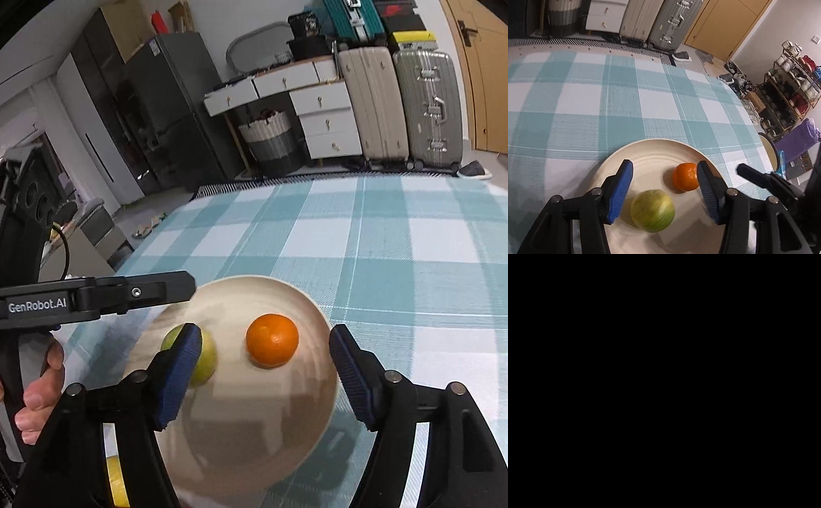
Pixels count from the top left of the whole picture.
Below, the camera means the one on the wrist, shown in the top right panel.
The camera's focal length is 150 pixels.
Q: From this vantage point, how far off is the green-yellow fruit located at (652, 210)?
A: 10.8 centimeters.
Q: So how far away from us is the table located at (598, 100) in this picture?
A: 22.9 centimeters.
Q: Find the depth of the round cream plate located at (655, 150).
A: 20.0 centimeters.
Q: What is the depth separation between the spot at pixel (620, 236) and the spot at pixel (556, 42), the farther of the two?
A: 76.8 centimeters.
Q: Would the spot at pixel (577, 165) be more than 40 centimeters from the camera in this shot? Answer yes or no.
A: No.
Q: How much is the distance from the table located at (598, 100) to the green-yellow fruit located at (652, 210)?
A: 19.6 centimeters.
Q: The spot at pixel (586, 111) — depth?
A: 20.8 centimeters.
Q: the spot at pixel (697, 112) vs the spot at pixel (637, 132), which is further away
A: The spot at pixel (697, 112).
